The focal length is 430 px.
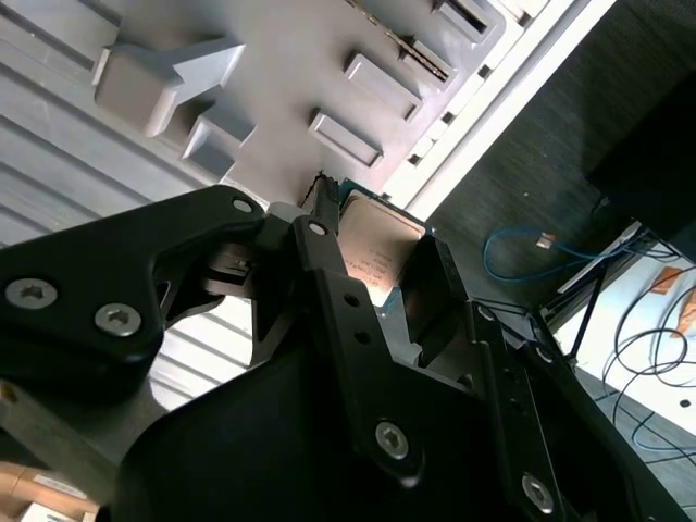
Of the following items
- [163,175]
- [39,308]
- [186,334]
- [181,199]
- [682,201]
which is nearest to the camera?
[39,308]

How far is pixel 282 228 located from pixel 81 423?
6.7cm

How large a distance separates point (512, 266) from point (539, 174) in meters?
0.32

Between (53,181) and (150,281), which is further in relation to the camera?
(53,181)

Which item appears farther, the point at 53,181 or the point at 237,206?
the point at 53,181

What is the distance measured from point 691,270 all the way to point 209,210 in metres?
1.50

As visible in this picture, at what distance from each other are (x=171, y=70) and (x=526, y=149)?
1174mm

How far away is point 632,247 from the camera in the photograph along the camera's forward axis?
3.525 ft

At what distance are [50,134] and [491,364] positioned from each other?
15.10 inches

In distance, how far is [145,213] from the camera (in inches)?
3.58

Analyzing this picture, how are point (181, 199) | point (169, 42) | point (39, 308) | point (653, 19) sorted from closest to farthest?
point (39, 308) → point (181, 199) → point (169, 42) → point (653, 19)

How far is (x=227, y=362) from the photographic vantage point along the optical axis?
0.46 m

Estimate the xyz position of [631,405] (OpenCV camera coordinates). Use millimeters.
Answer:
(1092, 567, 1634)

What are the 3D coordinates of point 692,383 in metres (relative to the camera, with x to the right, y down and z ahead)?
(1.182, 0.431, 1.457)

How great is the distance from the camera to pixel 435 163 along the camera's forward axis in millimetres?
345

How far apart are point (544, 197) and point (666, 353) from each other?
67.7cm

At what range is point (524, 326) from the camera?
1.42 metres

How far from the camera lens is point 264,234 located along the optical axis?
11.2 cm

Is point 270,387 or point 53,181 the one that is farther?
point 53,181

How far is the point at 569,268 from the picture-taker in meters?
1.38

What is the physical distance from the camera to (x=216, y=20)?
29.0 cm

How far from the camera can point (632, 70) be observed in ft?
3.52

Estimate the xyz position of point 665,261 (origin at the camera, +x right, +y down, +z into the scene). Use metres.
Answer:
(0.893, 0.011, 1.195)
